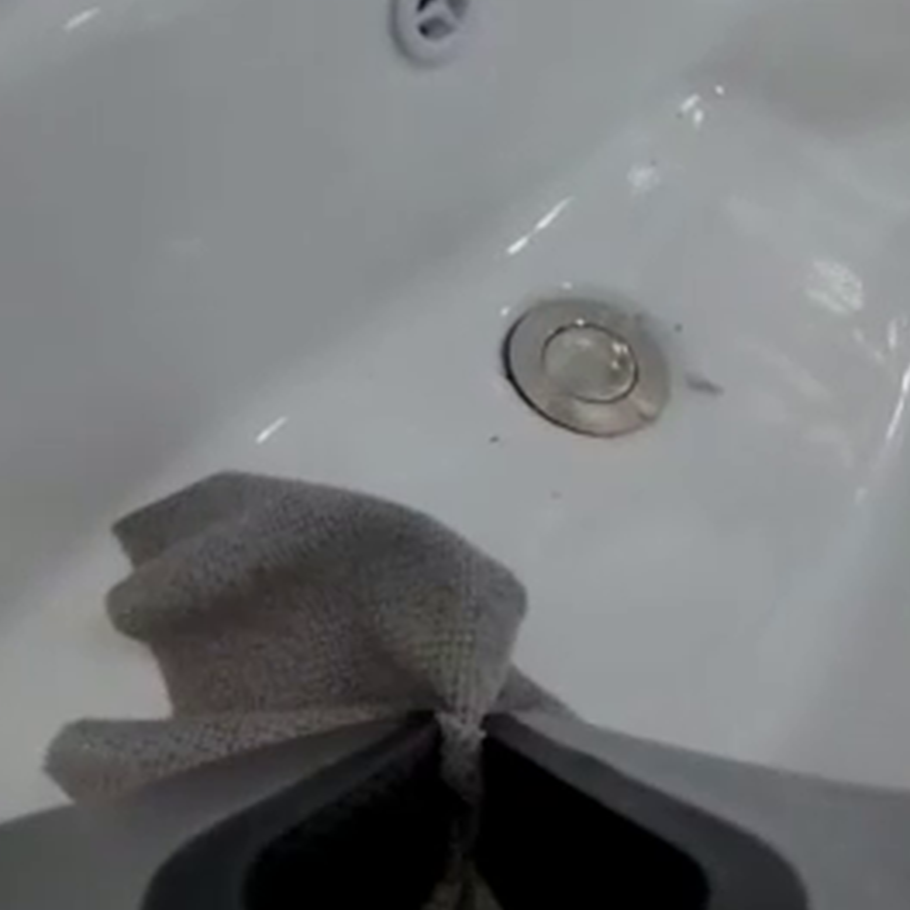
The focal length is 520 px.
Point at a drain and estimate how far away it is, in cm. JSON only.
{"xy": [587, 363], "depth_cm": 18.1}
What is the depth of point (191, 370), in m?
0.133
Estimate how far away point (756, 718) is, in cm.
13.3
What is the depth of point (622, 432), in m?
0.172
